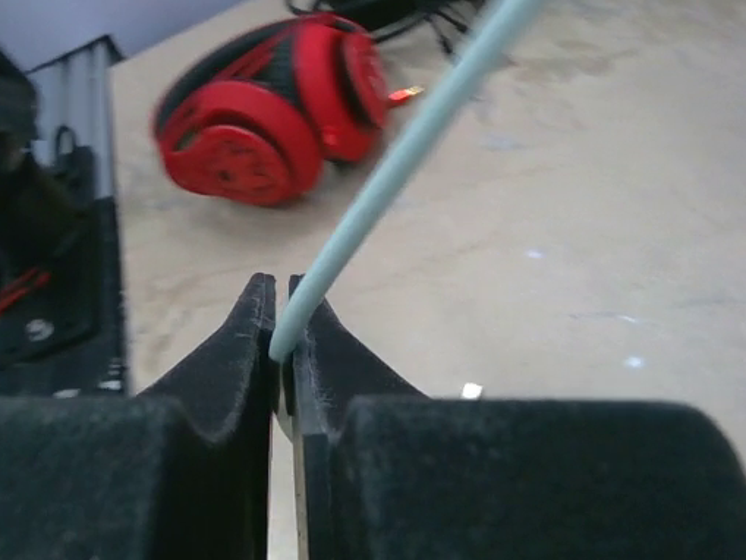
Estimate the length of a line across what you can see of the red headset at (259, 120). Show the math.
Real span ≈ 14.6 cm
Edge pixels: (166, 167), (378, 61)
Span in pixels = √((378 − 166)² + (167 − 61)²) = 237 px
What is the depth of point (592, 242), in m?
0.314
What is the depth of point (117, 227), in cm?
46.2
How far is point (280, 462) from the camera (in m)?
0.099
